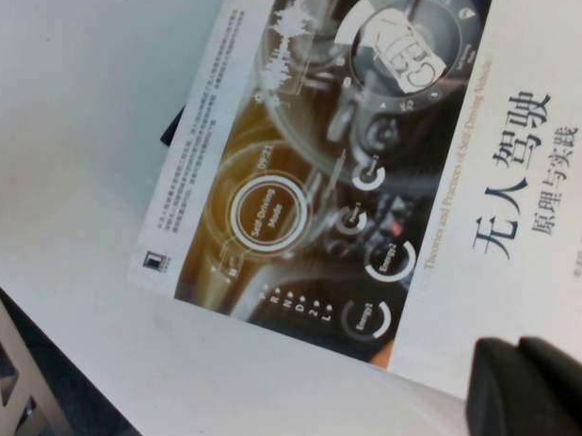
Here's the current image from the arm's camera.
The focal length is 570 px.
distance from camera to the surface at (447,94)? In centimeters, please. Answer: 26.1 cm.
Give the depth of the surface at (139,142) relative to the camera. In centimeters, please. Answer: 44.2 cm.
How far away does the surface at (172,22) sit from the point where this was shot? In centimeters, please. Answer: 46.6 cm.
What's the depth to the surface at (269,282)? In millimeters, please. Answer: 264 mm.
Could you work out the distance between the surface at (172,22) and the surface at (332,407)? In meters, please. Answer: 0.322 m.
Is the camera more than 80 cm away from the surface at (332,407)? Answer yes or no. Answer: No.
